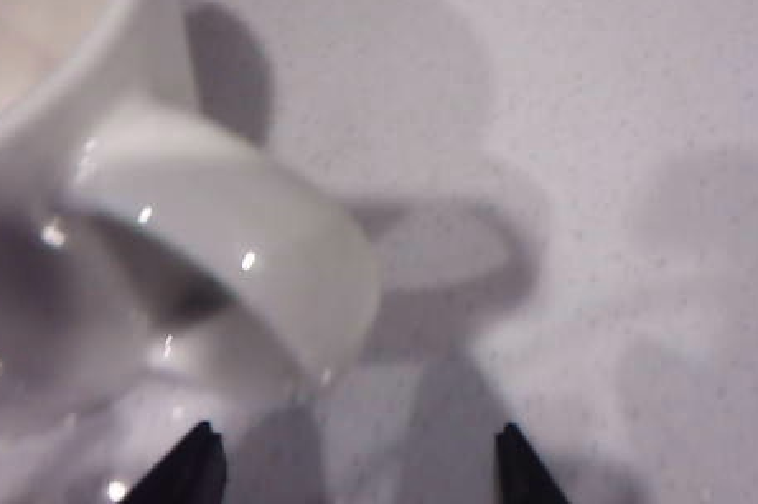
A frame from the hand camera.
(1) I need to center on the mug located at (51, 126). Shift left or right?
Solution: left
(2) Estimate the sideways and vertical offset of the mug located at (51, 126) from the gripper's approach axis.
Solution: 3.5 cm left, 4.0 cm up
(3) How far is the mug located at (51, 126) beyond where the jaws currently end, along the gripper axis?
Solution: 1.3 cm
